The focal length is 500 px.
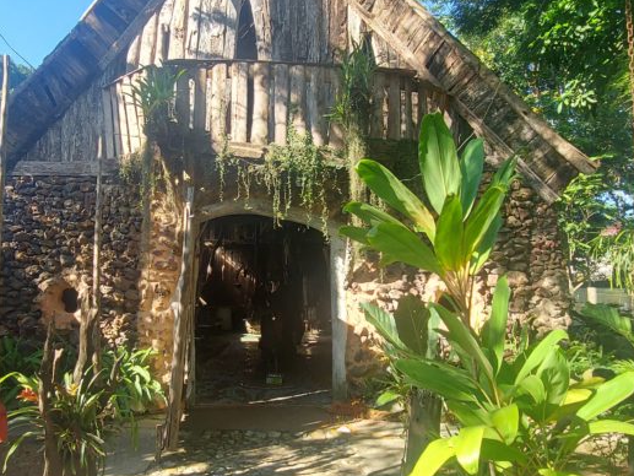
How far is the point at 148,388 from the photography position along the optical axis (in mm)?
5273

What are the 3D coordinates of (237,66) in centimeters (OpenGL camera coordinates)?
(-93, 196, -566)

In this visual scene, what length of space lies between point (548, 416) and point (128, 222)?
4.92m

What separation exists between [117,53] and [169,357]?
12.8 ft

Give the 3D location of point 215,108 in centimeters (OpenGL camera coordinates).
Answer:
(-117, 147, -560)

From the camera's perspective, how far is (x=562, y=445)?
2107mm

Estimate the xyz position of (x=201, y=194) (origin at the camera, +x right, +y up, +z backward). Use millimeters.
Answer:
(-1344, 502, -5684)

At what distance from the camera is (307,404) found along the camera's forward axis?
6103mm

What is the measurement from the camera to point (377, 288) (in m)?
5.73

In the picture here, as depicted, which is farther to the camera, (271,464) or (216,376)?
(216,376)

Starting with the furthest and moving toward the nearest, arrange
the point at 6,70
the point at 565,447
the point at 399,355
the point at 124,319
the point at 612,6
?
the point at 612,6
the point at 124,319
the point at 399,355
the point at 6,70
the point at 565,447

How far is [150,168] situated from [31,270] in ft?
6.61

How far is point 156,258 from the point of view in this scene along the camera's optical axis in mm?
5611

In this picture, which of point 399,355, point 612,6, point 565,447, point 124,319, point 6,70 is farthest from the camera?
point 612,6

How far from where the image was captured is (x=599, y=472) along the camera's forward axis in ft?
12.0

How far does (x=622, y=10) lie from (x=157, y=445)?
8.28m

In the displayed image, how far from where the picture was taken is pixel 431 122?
223 centimetres

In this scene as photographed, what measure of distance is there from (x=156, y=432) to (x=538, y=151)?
5.06 metres

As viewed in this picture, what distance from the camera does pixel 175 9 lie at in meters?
6.26

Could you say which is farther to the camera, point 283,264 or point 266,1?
point 283,264

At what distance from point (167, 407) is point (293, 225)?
14.4ft

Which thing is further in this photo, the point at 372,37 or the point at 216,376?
the point at 216,376

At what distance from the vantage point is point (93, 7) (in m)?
6.05
